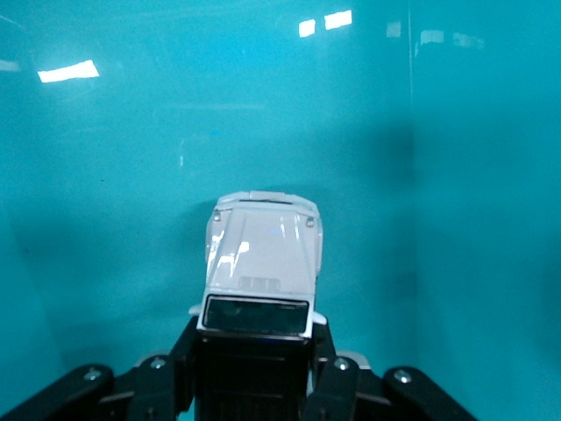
[request] Work out how far the jeep located at (263, 255) is from the camera's viewpoint. Report lengths in cm. Say it as you would aloud.
[reply] Fourteen centimetres.
[request] what is distance between the jeep located at (263, 255) and the spot at pixel (487, 104)
Report lengths in cm. Say it as you would aloud.
[reply] Eleven centimetres.
[request] Checking: how far is the spot at pixel (294, 403) from my camera right now? Report lengths in cm. Say it as you would aloud.
[reply] Thirteen centimetres.
[request] Of the spot at pixel (308, 44) and the spot at pixel (360, 254), which is a longer way from the camera?
[reply] The spot at pixel (360, 254).
[request] So which is further, the spot at pixel (160, 344) or the spot at pixel (487, 104)?
[reply] The spot at pixel (160, 344).
